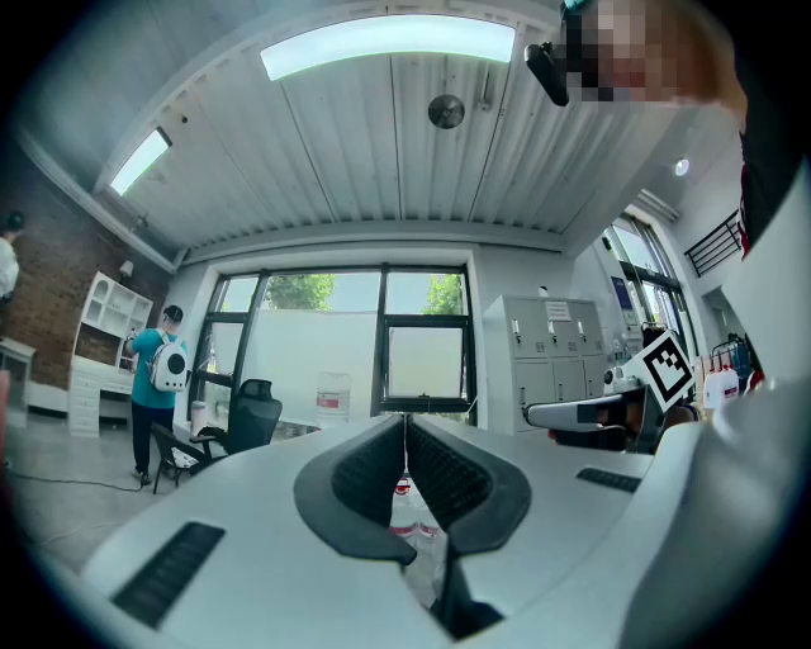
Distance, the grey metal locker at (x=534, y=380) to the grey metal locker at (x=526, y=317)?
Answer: The direct distance between the grey metal locker at (x=534, y=380) and the grey metal locker at (x=526, y=317) works out to 18.6 in.
